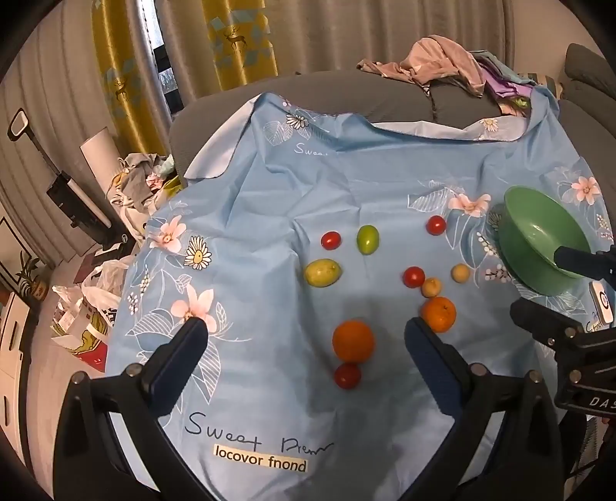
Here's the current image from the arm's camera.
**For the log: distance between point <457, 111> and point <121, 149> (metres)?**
1.374 m

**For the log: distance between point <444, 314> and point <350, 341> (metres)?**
0.109 m

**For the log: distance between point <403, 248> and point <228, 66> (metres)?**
0.968 m

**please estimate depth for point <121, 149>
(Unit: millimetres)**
788 mm

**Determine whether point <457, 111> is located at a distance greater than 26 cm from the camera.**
yes

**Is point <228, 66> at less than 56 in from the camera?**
yes

